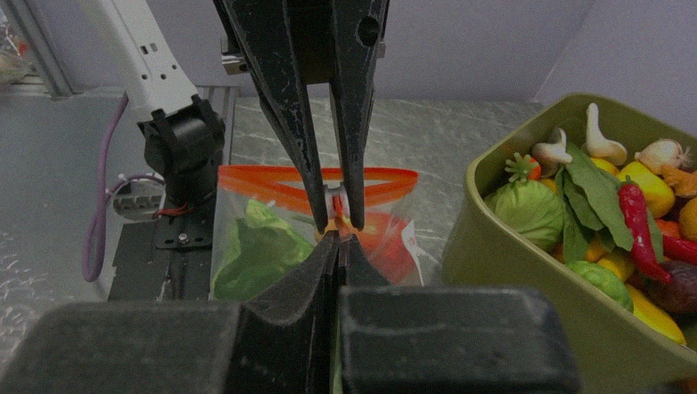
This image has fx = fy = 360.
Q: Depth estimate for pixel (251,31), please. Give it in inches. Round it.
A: approx. 5 inches
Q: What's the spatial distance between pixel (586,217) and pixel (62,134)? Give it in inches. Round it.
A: approx. 30 inches
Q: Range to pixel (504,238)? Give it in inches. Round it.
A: approx. 13 inches
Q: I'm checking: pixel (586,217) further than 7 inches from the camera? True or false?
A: true
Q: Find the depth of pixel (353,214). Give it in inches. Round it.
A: approx. 6 inches
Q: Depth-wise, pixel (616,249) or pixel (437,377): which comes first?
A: pixel (437,377)
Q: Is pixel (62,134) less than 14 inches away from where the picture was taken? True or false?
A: false
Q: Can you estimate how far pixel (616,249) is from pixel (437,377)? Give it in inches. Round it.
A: approx. 19 inches
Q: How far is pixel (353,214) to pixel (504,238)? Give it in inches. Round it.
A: approx. 9 inches
